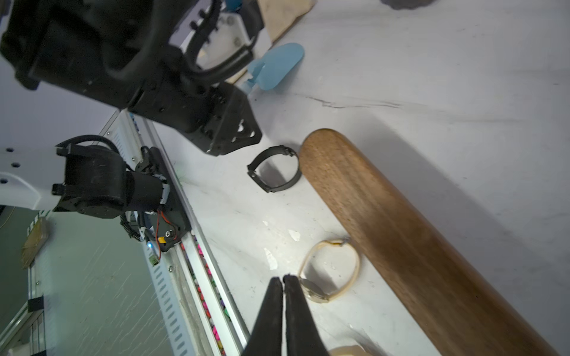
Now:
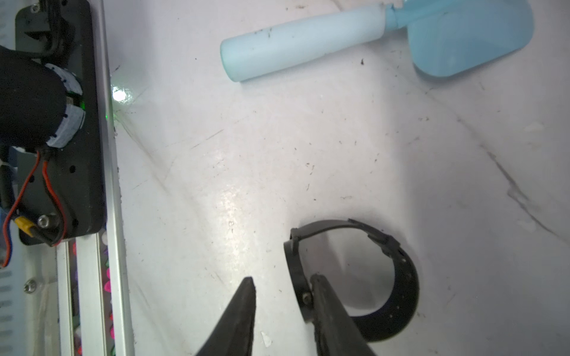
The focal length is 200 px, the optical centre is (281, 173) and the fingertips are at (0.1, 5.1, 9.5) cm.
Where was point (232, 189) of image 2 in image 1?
[229, 176]
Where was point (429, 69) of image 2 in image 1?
[268, 87]
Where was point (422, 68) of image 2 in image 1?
[266, 88]
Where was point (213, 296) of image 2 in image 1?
[244, 223]
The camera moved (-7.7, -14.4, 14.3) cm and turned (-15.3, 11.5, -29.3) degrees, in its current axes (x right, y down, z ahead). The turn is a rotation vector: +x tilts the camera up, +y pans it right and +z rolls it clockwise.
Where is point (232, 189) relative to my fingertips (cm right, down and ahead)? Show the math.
In image 1: (229, 176)
Lens distortion: small
With the camera's turn undone = (229, 176) rotated by (15.3, -11.5, 29.3) degrees = (201, 81)
Shift in y = 81 − 189 = -108 px
Pixels from centre = 81 − 173 = -92 px
Depth = (focal length × move down − pixels from centre × move ahead) ÷ shift = (200 × (-14.4) − (-92) × 14.3) ÷ (-108) = (-2880 − (-1315.6)) ÷ (-108) = -1564.4 ÷ (-108) = 14.5 cm
Right of the camera = (x − centre x) × depth ÷ focal length = (232 − 281) × 14.5 ÷ 200 = -3.6 cm
Down from the camera = (y − centre y) × depth ÷ focal length = (189 − 173) × 14.5 ÷ 200 = 1.2 cm
Offset = (right, down, depth) − fingertips = (-3.6, 1.2, 14.5) − (0.1, 5.1, 9.5) = (-3.7, -3.9, 5.0) cm
Between the fingers? no
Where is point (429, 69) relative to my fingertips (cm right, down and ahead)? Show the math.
In image 1: (268, 87)
Lens distortion: small
With the camera's turn undone = (268, 87) rotated by (15.3, -11.5, 29.3) degrees = (290, 9)
Shift in x = 290 − 429 = -139 px
Pixels from centre = 290 − 281 = 9 px
Depth = (focal length × move right − pixels from centre × move ahead) ÷ shift = (200 × (-7.7) − 9 × 14.3) ÷ (-139) = (-1540 − 128.7) ÷ (-139) = -1668.7 ÷ (-139) = 12.0 cm
Right of the camera ≈ 8.9 cm
Down from the camera ≈ -5.8 cm
Offset = (right, down, depth) − fingertips = (8.9, -5.8, 12.0) − (0.1, 5.1, 9.5) = (8.8, -10.9, 2.5) cm
Between the fingers? no
